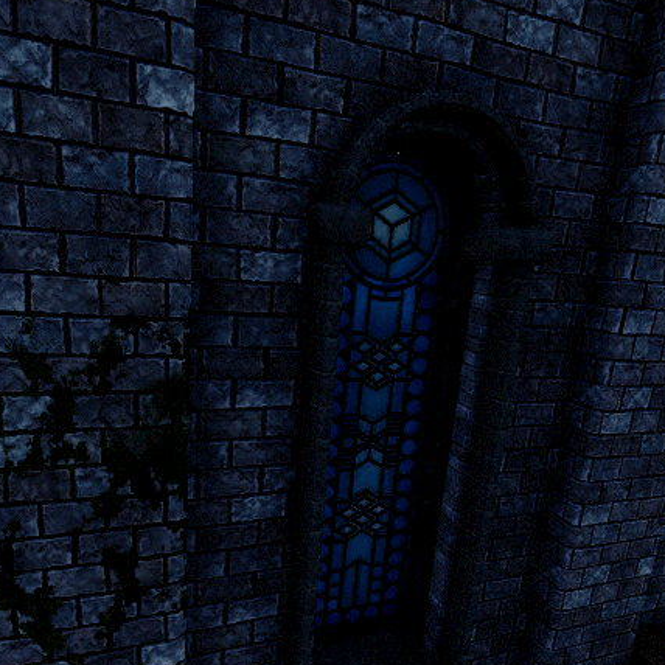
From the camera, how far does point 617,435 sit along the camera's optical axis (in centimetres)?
363

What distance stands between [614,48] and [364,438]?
10.2 feet

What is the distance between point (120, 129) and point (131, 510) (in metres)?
1.84

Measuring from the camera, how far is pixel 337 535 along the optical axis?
151 inches

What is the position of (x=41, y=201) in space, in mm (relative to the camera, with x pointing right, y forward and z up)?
(-1259, 2218, 555)

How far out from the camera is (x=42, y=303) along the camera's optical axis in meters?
2.28

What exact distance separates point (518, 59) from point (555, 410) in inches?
94.5

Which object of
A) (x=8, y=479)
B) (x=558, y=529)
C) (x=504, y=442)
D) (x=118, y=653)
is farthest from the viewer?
(x=558, y=529)

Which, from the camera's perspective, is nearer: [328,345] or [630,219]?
[328,345]

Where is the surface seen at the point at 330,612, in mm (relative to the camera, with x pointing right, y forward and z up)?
(-21, 3931, -2333)

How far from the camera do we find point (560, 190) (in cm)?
343

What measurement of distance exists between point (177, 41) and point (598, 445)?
3603 mm

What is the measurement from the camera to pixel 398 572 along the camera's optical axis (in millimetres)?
4086

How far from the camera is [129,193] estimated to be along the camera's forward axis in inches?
91.6

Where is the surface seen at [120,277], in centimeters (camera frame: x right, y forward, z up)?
(-99, 236, 25)

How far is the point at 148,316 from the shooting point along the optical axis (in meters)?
2.43

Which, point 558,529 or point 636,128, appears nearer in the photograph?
point 636,128

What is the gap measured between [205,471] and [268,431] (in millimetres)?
439

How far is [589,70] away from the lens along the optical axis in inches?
132

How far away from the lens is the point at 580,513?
12.0 ft

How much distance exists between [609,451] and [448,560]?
57.3 inches

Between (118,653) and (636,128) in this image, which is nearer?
(118,653)

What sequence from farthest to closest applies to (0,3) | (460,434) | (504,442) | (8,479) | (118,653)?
(460,434), (504,442), (118,653), (8,479), (0,3)
